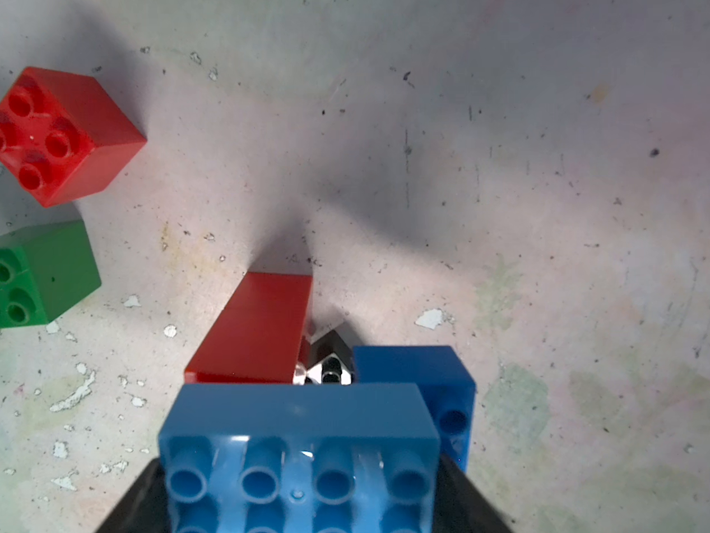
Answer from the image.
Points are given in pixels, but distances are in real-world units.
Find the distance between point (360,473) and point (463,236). 12.2 centimeters
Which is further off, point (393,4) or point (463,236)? Point (463,236)
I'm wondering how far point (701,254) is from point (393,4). 16.5 centimeters
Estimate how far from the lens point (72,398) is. 19.2 centimeters
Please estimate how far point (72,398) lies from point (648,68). 30.5 centimeters
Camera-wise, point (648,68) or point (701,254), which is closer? Point (648,68)
